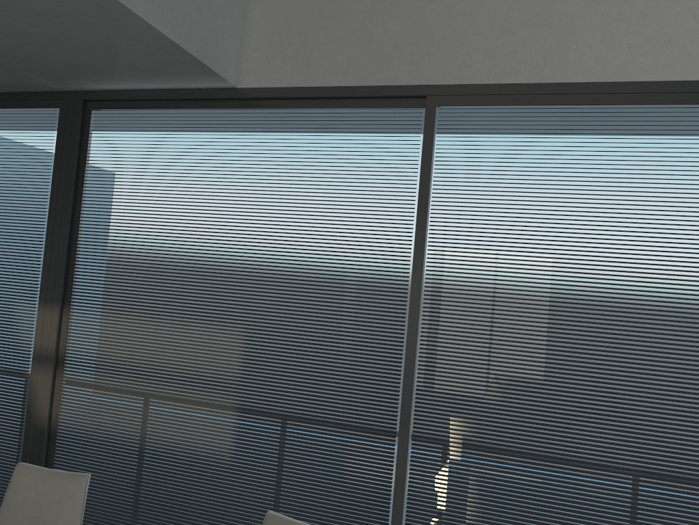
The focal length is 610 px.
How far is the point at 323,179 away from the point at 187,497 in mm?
1720

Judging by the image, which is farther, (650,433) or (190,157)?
(190,157)

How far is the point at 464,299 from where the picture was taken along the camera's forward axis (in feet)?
8.74

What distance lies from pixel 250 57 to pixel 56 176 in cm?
130

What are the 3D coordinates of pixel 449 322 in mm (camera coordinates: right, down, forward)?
(442, 267, 2676)

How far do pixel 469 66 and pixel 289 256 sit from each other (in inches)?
47.5

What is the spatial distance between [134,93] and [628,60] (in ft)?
7.98

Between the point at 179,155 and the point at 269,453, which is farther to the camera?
the point at 179,155

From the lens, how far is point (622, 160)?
252cm

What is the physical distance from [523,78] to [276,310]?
1.56 m

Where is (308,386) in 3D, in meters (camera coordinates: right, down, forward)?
(-0.19, 0.58, 2.86)

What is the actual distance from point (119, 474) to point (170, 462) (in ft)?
1.03

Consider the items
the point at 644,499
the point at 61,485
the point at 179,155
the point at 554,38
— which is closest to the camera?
the point at 61,485

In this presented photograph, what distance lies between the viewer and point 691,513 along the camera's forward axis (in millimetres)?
2358

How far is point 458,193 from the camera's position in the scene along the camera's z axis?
271 centimetres

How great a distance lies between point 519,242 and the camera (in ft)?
8.60

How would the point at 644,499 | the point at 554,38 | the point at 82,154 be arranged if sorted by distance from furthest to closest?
the point at 82,154
the point at 554,38
the point at 644,499

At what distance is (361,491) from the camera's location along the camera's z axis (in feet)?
9.10

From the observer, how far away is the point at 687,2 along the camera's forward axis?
2488mm

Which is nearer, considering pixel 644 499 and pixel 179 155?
pixel 644 499

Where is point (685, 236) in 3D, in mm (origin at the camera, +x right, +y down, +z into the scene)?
(1352, -106, 2435)

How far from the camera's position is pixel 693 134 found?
2451 mm

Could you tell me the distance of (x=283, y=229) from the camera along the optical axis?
2.94 m
